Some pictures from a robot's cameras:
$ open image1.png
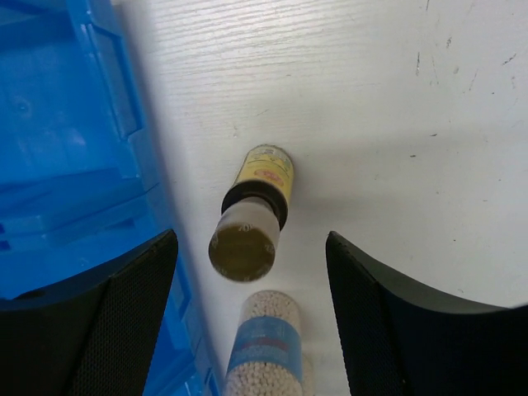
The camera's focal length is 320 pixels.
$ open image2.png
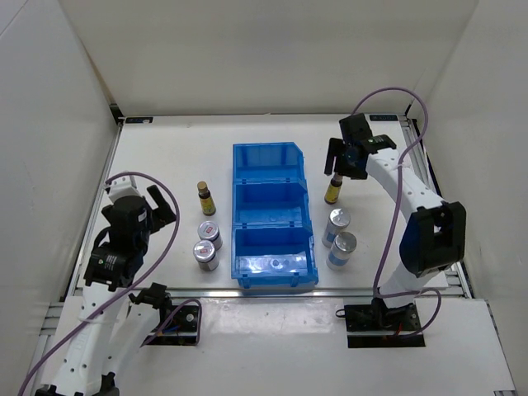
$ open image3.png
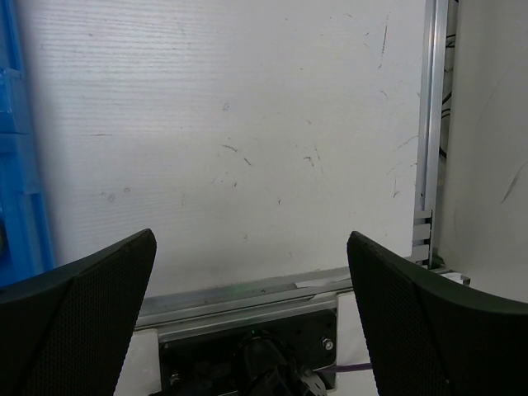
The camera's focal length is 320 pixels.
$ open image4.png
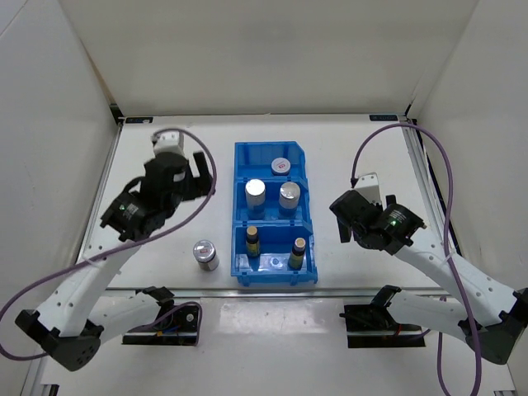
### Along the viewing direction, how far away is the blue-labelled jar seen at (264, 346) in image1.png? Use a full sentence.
The distance between the lens and the blue-labelled jar seen at (264, 346) in image1.png is 24.3 cm.

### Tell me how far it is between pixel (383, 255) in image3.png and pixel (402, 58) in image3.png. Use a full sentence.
The segment joining pixel (383, 255) in image3.png and pixel (402, 58) in image3.png has a length of 32.7 cm.

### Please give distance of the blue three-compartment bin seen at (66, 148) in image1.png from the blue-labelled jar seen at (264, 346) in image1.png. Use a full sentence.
A string stretched from the blue three-compartment bin seen at (66, 148) in image1.png to the blue-labelled jar seen at (264, 346) in image1.png would measure 23.7 cm.

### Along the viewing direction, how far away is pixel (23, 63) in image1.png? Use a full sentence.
Seen from the camera, pixel (23, 63) in image1.png lies at a depth of 26.0 cm.

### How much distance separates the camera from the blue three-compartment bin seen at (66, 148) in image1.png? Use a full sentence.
The blue three-compartment bin seen at (66, 148) in image1.png appears at a camera distance of 28.1 cm.

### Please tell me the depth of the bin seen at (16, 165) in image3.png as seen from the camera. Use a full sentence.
In camera coordinates, the bin seen at (16, 165) in image3.png has a depth of 21.4 cm.

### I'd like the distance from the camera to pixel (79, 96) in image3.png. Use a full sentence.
The camera's distance to pixel (79, 96) in image3.png comes out to 26.8 cm.

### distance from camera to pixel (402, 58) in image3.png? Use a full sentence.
Pixel (402, 58) in image3.png is at a depth of 35.9 cm.

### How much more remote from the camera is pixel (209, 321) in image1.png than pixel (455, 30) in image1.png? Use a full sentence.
The distance from the camera to pixel (209, 321) in image1.png exceeds that to pixel (455, 30) in image1.png by 10.2 cm.

